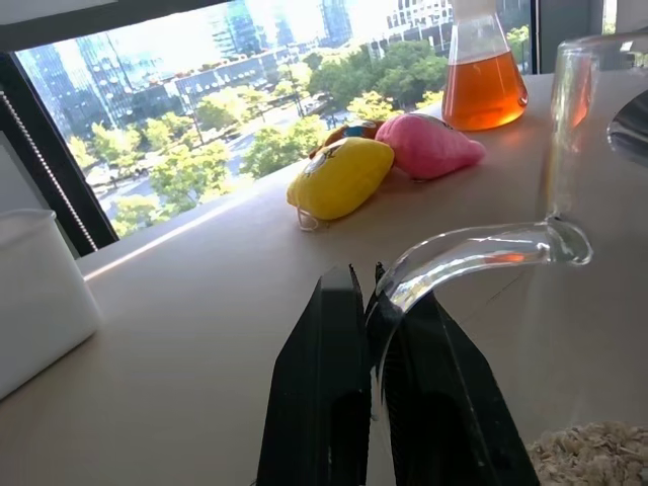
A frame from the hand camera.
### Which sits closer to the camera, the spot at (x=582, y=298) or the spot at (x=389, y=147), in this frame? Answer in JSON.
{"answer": "spot at (x=582, y=298)"}

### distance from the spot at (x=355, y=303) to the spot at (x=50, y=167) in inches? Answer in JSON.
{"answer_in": 26.2}

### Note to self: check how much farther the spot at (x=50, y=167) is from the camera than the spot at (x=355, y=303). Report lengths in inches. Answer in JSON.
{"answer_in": 19.8}

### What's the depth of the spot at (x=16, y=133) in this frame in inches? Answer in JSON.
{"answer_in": 21.4}

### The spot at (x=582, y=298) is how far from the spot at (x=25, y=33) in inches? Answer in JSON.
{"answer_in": 29.2}

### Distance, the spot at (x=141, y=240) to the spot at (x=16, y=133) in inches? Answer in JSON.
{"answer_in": 10.3}

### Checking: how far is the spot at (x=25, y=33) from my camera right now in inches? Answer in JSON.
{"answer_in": 21.8}

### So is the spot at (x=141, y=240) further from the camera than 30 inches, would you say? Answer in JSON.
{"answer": false}

